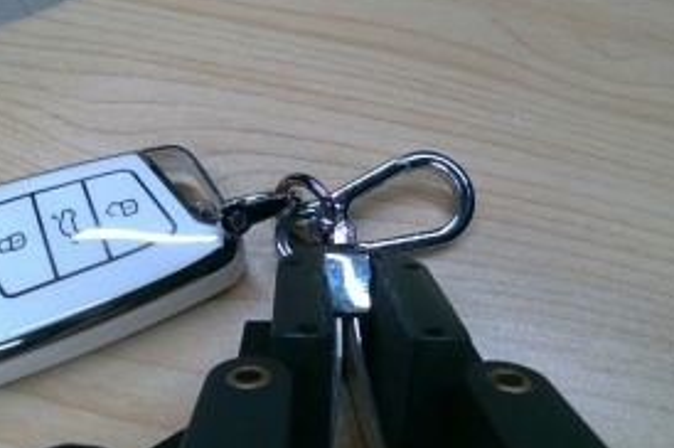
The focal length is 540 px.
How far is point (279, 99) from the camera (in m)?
0.139
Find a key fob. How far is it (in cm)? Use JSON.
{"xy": [50, 262], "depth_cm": 10.0}
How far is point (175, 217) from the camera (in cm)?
10.5
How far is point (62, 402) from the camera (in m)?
0.106
